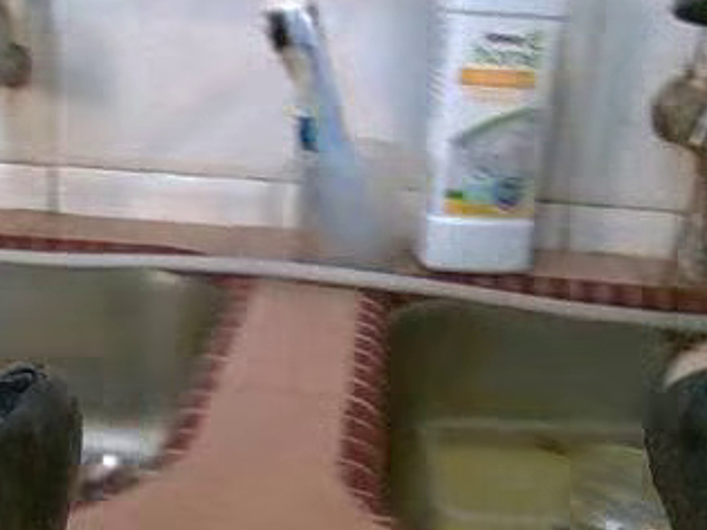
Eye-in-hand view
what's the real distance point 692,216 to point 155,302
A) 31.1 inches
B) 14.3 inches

B) 14.3 inches

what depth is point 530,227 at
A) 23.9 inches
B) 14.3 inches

A) 23.9 inches

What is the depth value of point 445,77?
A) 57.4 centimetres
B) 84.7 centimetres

A) 57.4 centimetres

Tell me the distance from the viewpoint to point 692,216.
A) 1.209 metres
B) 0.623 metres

B) 0.623 metres

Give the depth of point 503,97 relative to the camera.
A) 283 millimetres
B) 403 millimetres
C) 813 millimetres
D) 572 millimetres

D) 572 millimetres

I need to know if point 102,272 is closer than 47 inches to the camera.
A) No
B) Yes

B) Yes

